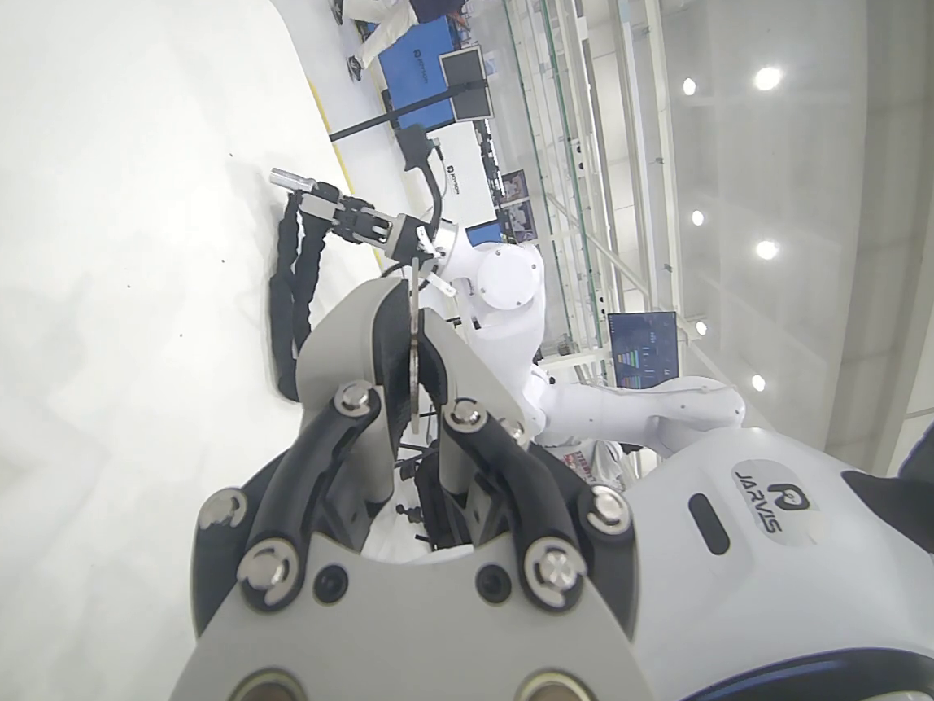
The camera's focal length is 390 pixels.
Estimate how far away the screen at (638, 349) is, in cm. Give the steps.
Physical span ≈ 63.9 cm
Endpoints: (611, 351), (678, 348)
Apparent span = sqrt((678 - 611)^2 + (351 - 348)^2) = 67 px
Depth = focal length * physical span / apparent span = 390 * 63.9 / 67 = 372.0 cm
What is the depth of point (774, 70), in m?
3.206
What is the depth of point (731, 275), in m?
4.238
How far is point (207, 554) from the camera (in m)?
0.067
